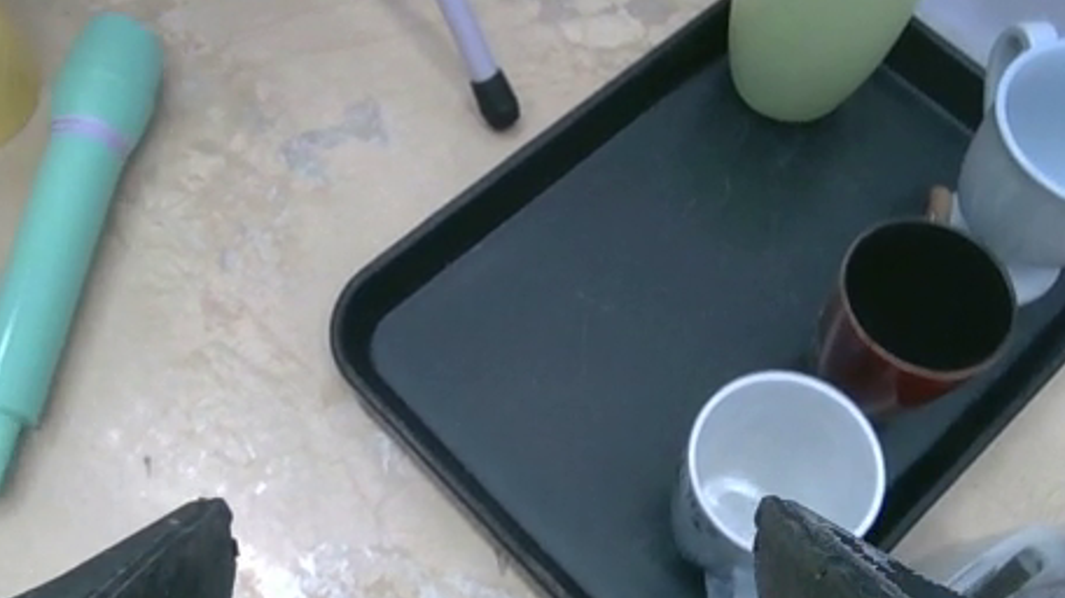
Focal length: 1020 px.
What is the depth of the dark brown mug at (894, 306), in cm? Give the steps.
Actual size ≈ 6.7 cm
Opposite edges: (841, 263), (977, 374)
Size in pixels = √((977 - 841)² + (374 - 263)²) = 176 px
Distance from the camera = focal length · actual size / size in pixels = 1020 · 6.7 / 176 = 38.8 cm
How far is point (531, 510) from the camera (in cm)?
43.4
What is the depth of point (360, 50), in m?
0.527
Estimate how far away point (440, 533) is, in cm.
43.1
